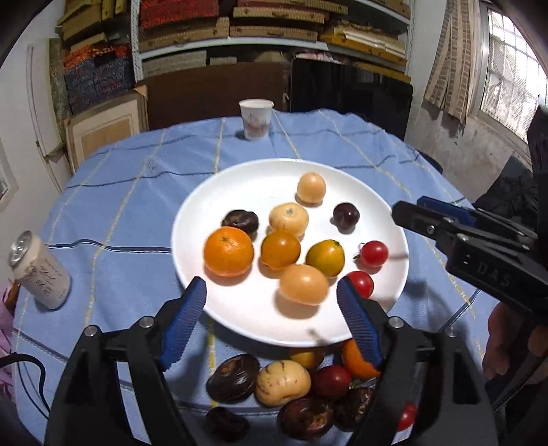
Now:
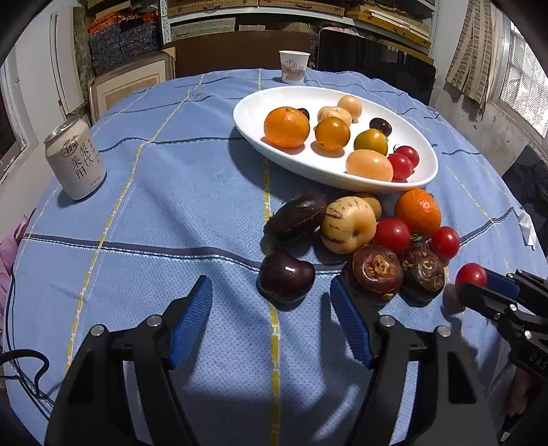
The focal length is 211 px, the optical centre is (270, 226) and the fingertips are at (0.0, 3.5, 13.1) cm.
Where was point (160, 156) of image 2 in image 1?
[113, 273]
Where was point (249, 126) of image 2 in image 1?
[194, 240]
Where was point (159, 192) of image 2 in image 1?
[117, 326]
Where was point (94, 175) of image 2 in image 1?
[59, 290]
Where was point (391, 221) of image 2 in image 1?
[332, 370]
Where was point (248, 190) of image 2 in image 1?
[194, 329]
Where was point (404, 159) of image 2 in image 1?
[363, 279]
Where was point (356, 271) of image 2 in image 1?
[285, 423]
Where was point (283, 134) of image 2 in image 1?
[223, 267]
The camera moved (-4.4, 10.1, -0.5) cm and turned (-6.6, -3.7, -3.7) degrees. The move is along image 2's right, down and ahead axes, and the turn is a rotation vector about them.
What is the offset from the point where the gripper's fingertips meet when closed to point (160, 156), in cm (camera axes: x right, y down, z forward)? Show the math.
In image 1: (113, 273)
Lens distortion: too large to triangulate
Depth ≈ 20.9 cm
Right of the camera ≈ -12.7 cm
Down from the camera ≈ -8.0 cm
From the fingertips = (right, down, depth) − fingertips = (-12.7, -8.0, 20.9) − (0.0, 3.5, 13.1) = (-12.7, -11.5, 7.8) cm
Between the fingers? no
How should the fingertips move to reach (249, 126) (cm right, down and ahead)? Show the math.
In image 1: (194, 240)
Lens distortion: too large to triangulate
Depth ≈ 21.3 cm
Right of the camera ≈ -2.3 cm
Down from the camera ≈ -11.0 cm
From the fingertips = (right, down, depth) − fingertips = (-2.3, -11.0, 21.3) − (0.0, 3.5, 13.1) = (-2.3, -14.5, 8.2) cm
Between the fingers? no
